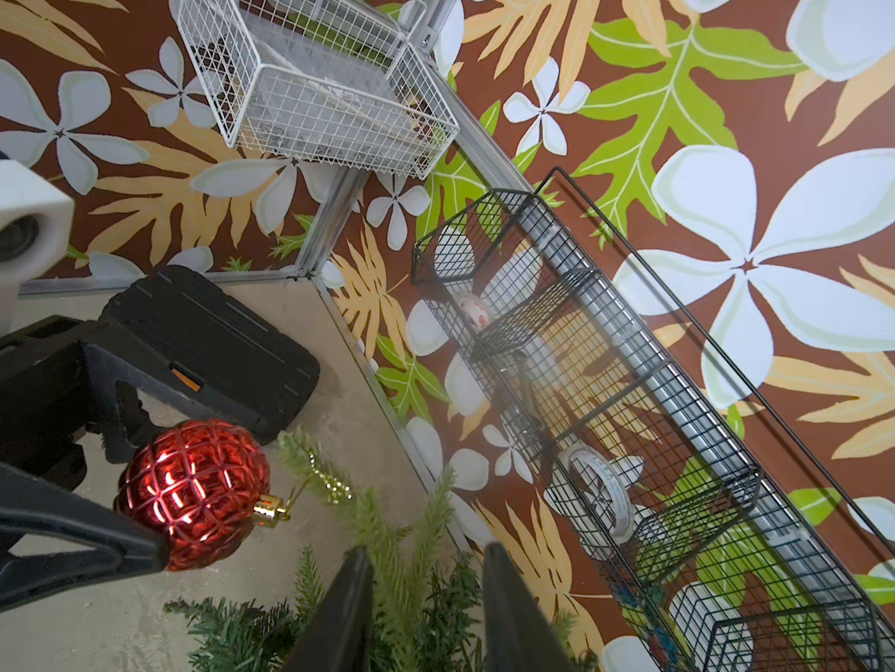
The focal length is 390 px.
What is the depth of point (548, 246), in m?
0.44
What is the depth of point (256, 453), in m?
0.17
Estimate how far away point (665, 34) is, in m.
0.37
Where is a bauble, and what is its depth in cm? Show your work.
Location: (195, 490)
Edges: (154, 438), (242, 541)
Span in the image = √((242 - 154)² + (541 - 438)²) = 135 px
Real span ≈ 5.0 cm
Depth = focal length × real span / span in the image = 390 × 5.0 / 135 = 14.4 cm
